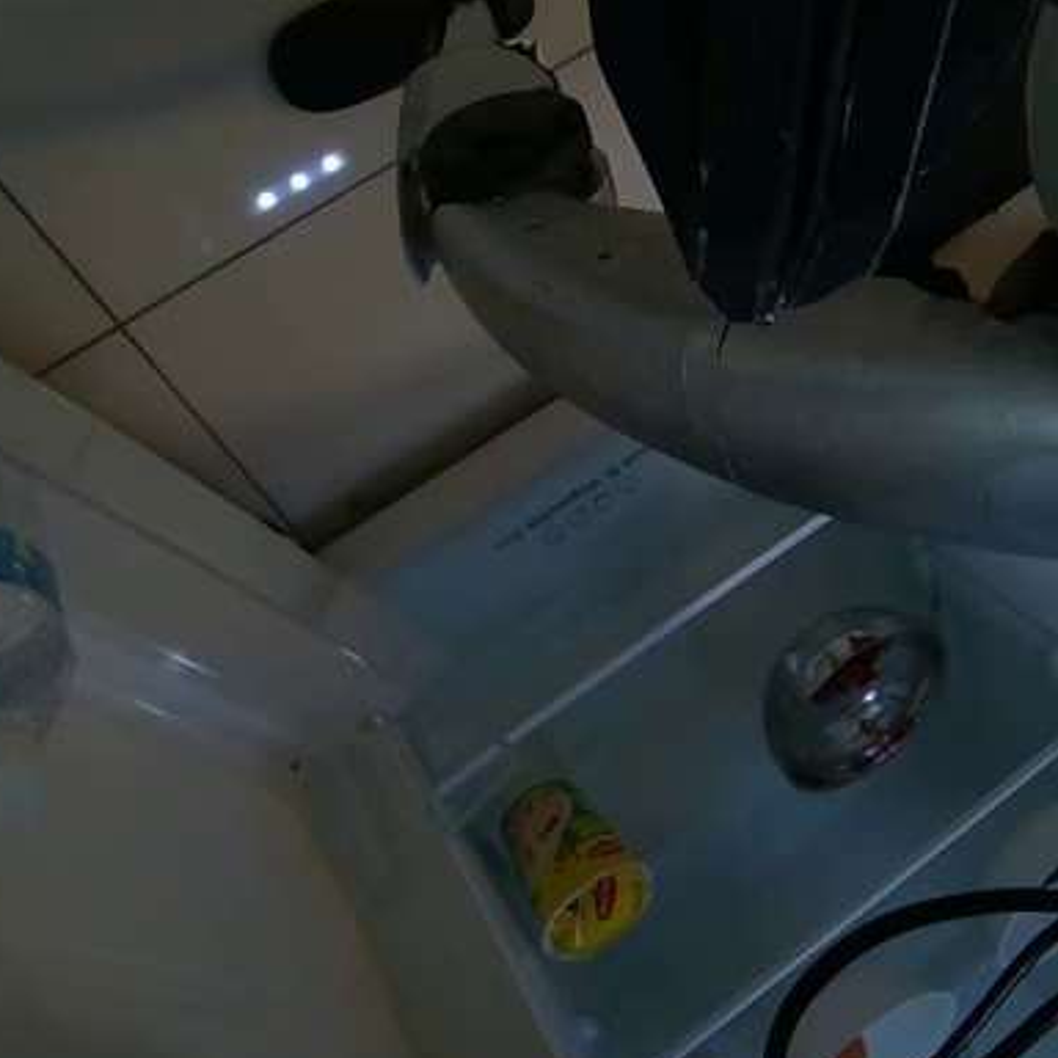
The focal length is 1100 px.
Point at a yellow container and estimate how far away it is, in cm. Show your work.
Location: (588, 883)
Edge pixels: (550, 784), (609, 944)
Apparent span = √((609 - 550)² + (944 - 784)²) = 171 px
True span ≈ 11.2 cm
Distance from the camera = focal length × true span / apparent span = 1100 × 11.2 / 171 = 72.0 cm
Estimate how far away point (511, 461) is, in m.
0.89
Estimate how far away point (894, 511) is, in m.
0.36
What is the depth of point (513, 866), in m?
0.76
